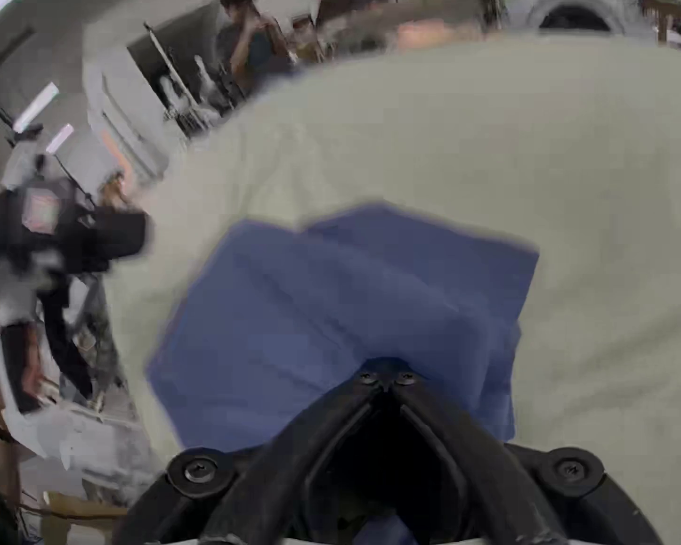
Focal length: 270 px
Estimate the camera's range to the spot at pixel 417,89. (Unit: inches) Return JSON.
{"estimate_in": 13.4}

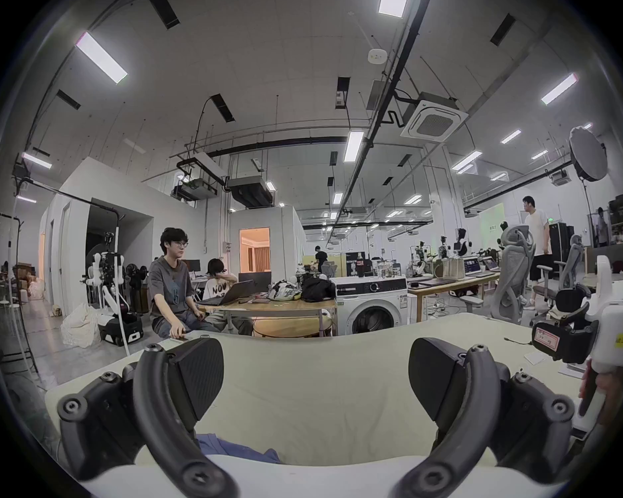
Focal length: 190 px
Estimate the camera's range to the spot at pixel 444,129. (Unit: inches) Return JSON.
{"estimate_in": 97.5}

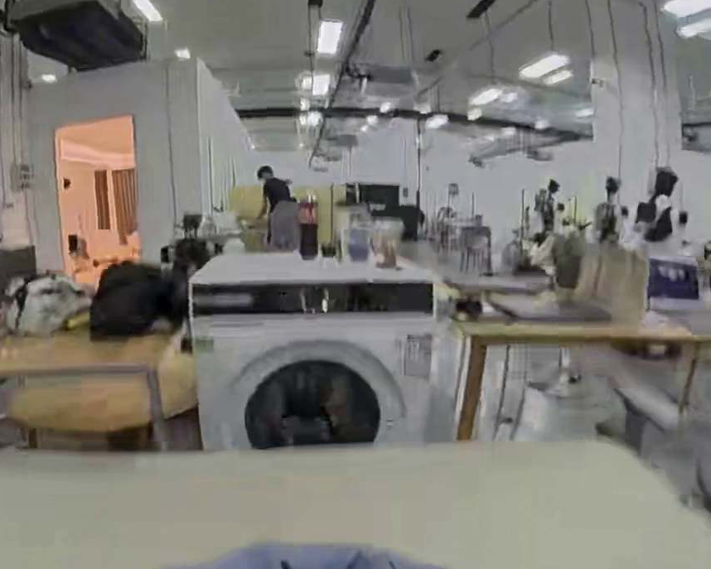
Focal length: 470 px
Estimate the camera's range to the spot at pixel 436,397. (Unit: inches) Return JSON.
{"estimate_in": 46.7}

